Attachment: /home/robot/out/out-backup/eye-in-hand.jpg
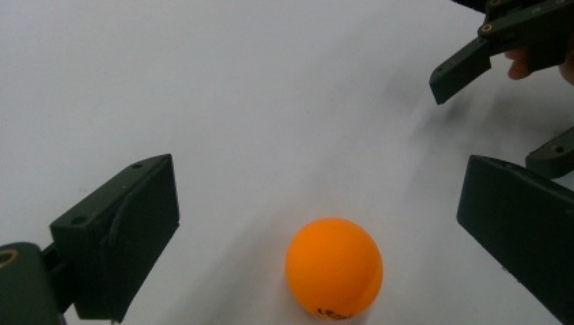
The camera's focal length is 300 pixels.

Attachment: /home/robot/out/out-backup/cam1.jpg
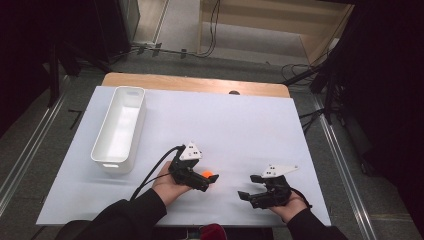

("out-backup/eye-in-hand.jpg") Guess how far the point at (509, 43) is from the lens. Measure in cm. 17.6 cm
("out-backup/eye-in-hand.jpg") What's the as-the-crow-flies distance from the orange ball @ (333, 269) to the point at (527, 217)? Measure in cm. 6.0 cm
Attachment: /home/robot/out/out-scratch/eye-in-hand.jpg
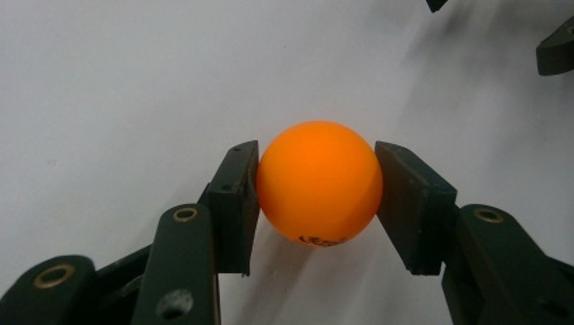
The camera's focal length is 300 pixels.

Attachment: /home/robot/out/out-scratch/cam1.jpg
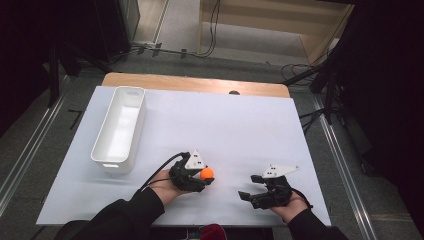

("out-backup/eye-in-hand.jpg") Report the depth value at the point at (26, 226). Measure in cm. 13.4 cm
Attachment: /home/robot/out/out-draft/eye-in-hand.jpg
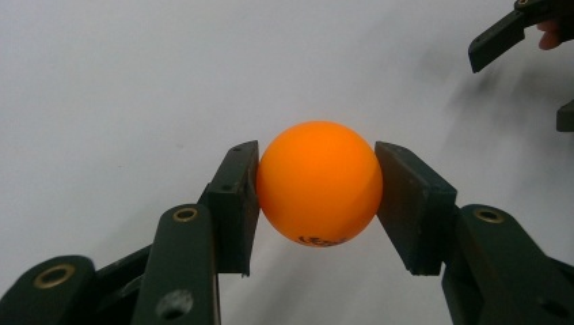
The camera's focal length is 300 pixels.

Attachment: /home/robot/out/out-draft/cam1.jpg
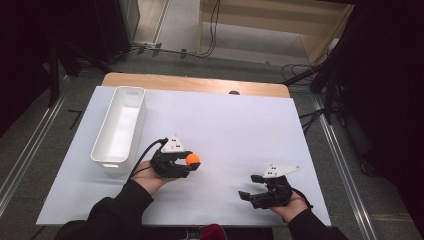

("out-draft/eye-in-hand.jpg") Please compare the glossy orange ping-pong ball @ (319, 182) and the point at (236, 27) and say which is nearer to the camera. The glossy orange ping-pong ball @ (319, 182)
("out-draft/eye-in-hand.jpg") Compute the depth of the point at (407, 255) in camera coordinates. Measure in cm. 8.1 cm
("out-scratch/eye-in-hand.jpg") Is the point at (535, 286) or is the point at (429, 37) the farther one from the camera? The point at (429, 37)
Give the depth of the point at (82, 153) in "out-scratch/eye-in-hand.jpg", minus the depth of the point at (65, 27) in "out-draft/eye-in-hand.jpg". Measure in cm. -8.8 cm
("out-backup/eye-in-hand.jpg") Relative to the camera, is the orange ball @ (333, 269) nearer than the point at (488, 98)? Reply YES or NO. YES
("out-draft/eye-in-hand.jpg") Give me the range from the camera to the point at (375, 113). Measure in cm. 21.8 cm
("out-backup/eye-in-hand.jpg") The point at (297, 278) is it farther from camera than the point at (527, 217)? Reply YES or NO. YES
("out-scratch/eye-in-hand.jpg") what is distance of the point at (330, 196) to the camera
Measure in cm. 7.8 cm
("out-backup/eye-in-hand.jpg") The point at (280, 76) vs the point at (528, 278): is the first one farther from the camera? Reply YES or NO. YES
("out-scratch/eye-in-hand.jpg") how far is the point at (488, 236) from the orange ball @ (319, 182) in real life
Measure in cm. 3.9 cm
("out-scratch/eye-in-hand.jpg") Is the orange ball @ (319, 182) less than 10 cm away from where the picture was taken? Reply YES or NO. YES
